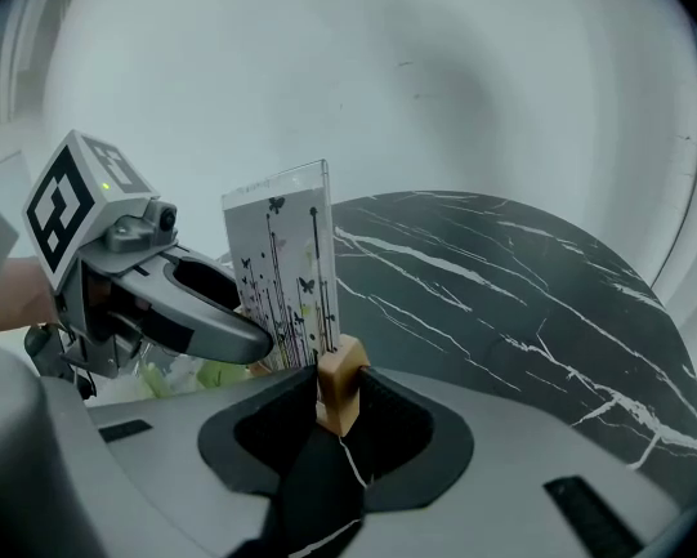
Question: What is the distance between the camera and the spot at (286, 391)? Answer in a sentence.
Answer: Seen from the camera, the spot at (286, 391) lies at a depth of 77 millimeters.

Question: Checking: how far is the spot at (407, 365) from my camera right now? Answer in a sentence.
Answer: Measured from the camera, the spot at (407, 365) is 134 millimeters away.

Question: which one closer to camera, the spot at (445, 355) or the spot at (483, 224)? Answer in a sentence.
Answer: Of the spot at (483, 224) and the spot at (445, 355), the one nearer the lens is the spot at (445, 355).

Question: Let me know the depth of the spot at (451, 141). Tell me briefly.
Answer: The spot at (451, 141) sits 345 millimeters from the camera.

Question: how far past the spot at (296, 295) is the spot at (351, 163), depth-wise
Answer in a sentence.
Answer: Compared with the spot at (296, 295), the spot at (351, 163) is farther from the lens by 322 millimeters.

